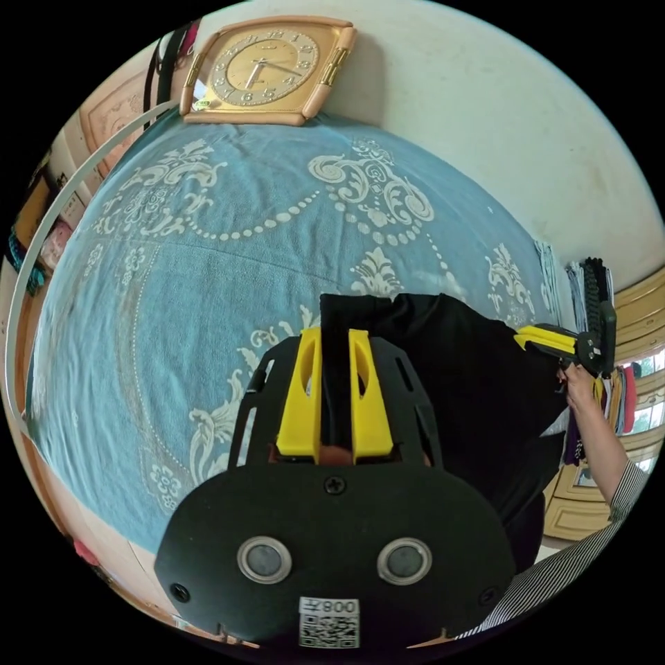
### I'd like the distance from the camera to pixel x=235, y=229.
About 0.252 meters

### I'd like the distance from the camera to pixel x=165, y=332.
About 0.201 meters

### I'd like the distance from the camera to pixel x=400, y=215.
About 0.343 meters

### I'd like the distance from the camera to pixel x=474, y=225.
About 0.422 meters

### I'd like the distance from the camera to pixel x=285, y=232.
About 0.272 meters

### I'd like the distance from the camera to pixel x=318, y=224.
About 0.289 meters

